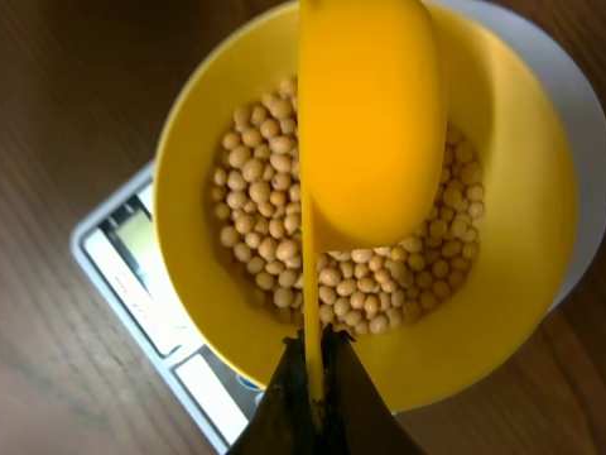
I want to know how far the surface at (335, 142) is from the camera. 9.2cm
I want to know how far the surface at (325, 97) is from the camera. 9.1cm
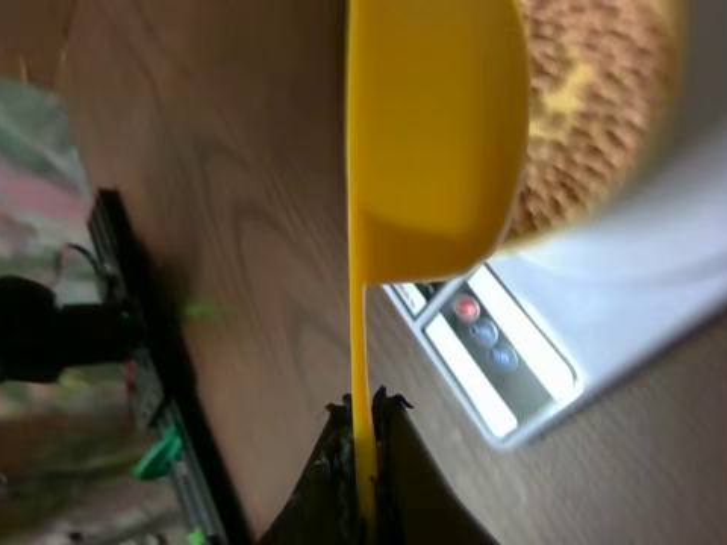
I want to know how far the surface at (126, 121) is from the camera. 58.1cm
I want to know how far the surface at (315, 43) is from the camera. 34.7cm
